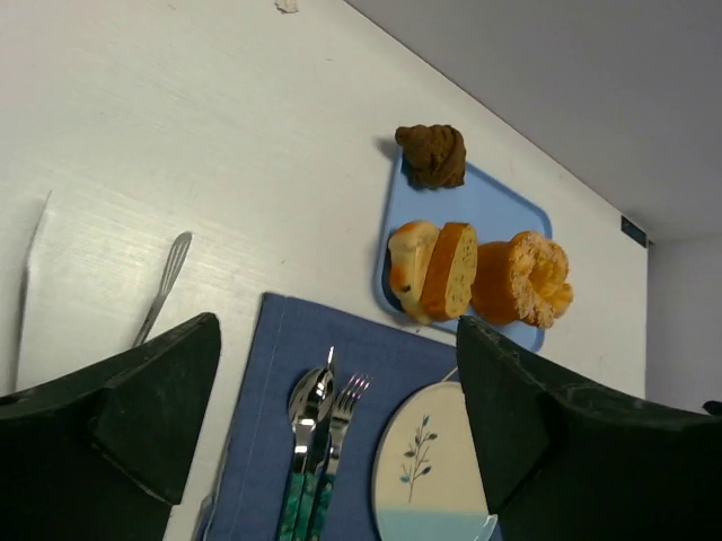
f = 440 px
Prompt: How far forward must the end effector still travel before its fingertips draw level with the bread slice @ [452, 265], in mm?
Response: roughly 214 mm

Prompt: What side-to-side motion aligns the claw with the bread slice @ [452, 265], in mm?
Response: right 106 mm

Prompt: Along the approach vector, what's the offset from the TCP to the brown croissant @ [434, 151], in mm?
Response: roughly 333 mm

Prompt: Along the gripper's pointing direction, would the plate @ [430, 498] lie beyond a 52 mm advance?
Response: nope

